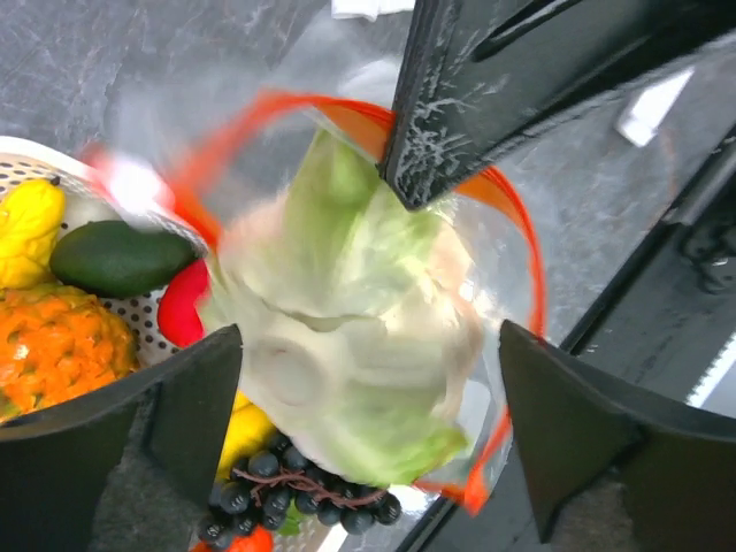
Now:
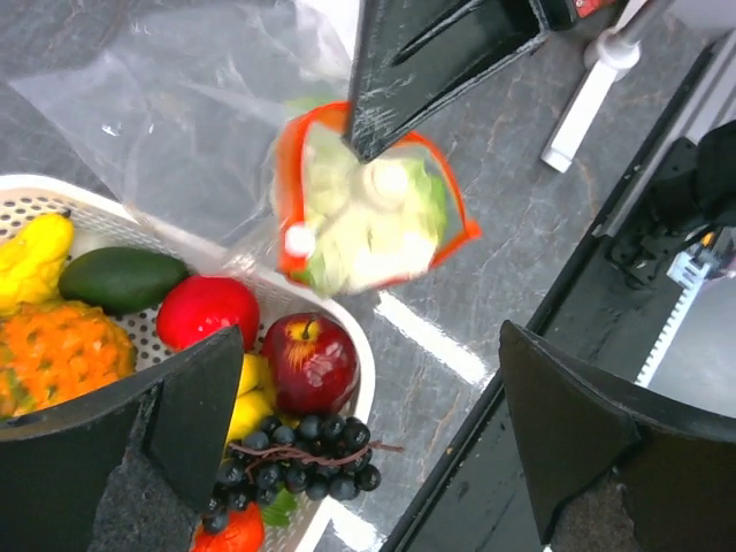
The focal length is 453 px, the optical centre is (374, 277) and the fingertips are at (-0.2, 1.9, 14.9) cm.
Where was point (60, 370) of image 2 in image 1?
[47, 374]
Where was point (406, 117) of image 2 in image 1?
[486, 145]
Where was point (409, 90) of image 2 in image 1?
[498, 100]
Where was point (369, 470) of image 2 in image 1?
[388, 504]
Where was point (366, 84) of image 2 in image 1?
[428, 91]
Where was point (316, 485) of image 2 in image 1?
[329, 511]
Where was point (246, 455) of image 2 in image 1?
[253, 482]
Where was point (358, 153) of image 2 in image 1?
[404, 196]
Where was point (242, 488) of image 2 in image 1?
[247, 514]
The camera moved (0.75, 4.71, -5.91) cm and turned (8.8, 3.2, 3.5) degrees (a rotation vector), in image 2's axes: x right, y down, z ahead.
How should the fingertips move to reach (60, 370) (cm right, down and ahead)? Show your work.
Match in image 1: (47, 374)
Lens distortion: small
Without the rotation = (47, 374) rotated by (-8.8, -3.2, -3.5) degrees = (-2, 479)
Parallax in y = 479 - 370 = 109 px
Pixels from centre = 479 - 277 = 202 px
Depth = (focal length · move down - pixels from centre · move ahead) / parallax = (453 · 4.71 - 202 · (-5.91)) / 109 = (2133.63 - (-1193.82)) / 109 = 3327.45 / 109 = 30.5 cm
Right of the camera ≈ -21.5 cm
Down from the camera ≈ 6.4 cm
From the fingertips = (right, down, depth) - fingertips = (-21.5, 6.4, 30.5) - (-0.2, 1.9, 14.9) = (-21.3, 4.5, 15.6) cm
Is that point where the fingertips would close? no
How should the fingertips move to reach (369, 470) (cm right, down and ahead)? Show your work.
Match in image 1: (388, 504)
Lens distortion: small
Without the rotation = (388, 504) rotated by (-8.8, -3.2, -3.5) degrees = (380, 598)
Parallax in y = 598 - 470 = 128 px
Pixels from centre = 598 - 277 = 321 px
Depth = (focal length · move down - pixels from centre · move ahead) / parallax = (453 · 4.71 - 321 · (-5.91)) / 128 = (2133.63 - (-1897.11)) / 128 = 4030.74 / 128 = 31.5 cm
Right of the camera = (x - centre x) · depth / focal length = (369 - 374) · 31.5 / 453 = -0.3 cm
Down from the camera = (y - centre y) · depth / focal length = (470 - 277) · 31.5 / 453 = 13.4 cm
From the fingertips = (right, down, depth) - fingertips = (-0.3, 13.4, 31.5) - (-0.2, 1.9, 14.9) = (-0.1, 11.5, 16.6) cm
Is that point where the fingertips would close? no
